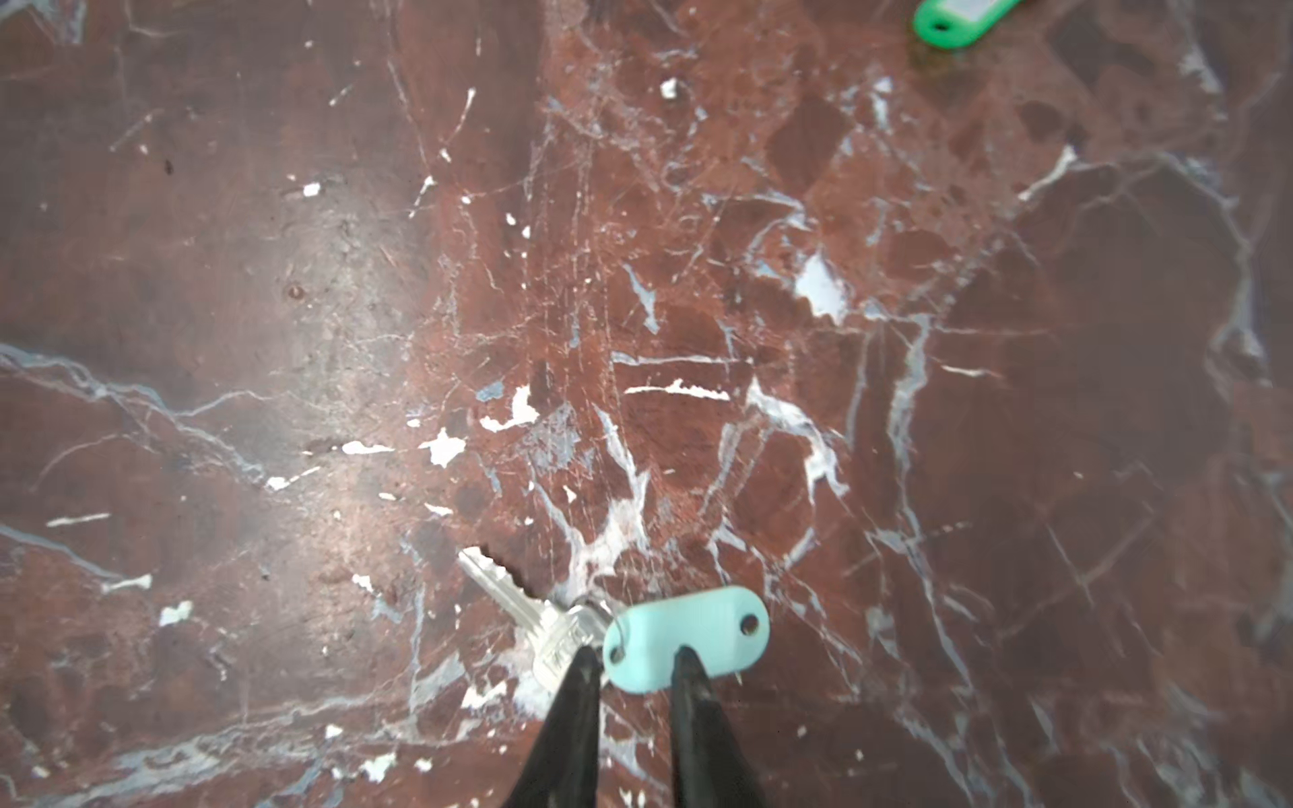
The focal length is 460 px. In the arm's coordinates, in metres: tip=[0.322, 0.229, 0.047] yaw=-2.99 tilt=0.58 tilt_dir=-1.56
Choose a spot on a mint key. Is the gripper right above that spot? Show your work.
Mint key: pixel (706, 623)
Where the gripper would land: (612, 608)
Gap right in the image ~ 0.028 m
Gap up in the image ~ -0.004 m
Image right, in the arm's axes = (cos(yaw), sin(yaw)) = (cos(-2.99), sin(-2.99)) = (-0.989, -0.151)
Image up, in the arm's axes = (-sin(yaw), cos(yaw)) = (0.151, -0.989)
Move = gap right * image right + gap up * image up = 0.028 * (-0.989, -0.151) + (-0.004) * (0.151, -0.989) = (-0.028, 0.000) m
New position = tip + move = (0.322, 0.229) + (-0.028, 0.000) = (0.294, 0.229) m
Length of the move = sqrt((-0.028)**2 + 0.000**2) = 0.028 m
Lined up (within 0.02 m)? 0.028 >= 0.02, so no
